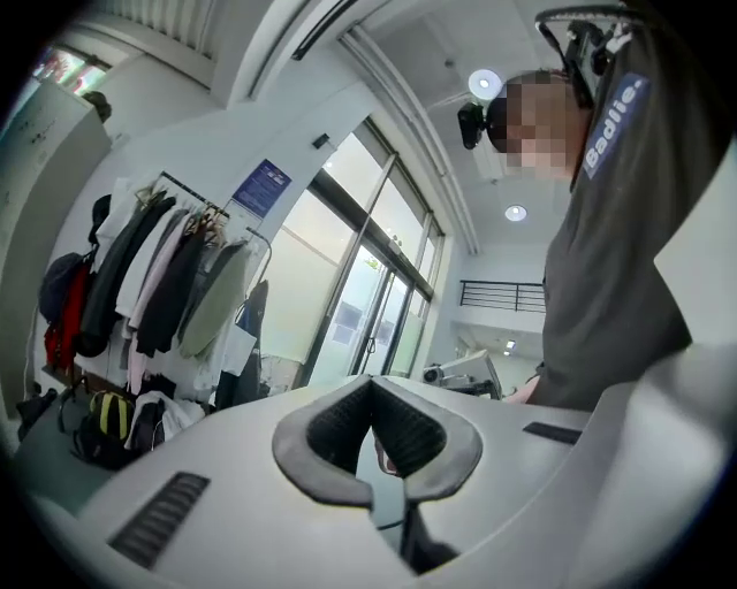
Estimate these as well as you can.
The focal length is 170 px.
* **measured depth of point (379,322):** 9.2 feet
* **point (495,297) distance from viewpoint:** 13.8 feet
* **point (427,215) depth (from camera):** 13.2 feet
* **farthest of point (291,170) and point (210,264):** Point (291,170)
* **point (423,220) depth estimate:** 12.9 feet
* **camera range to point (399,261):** 9.9 feet
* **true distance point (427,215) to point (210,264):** 14.4 feet
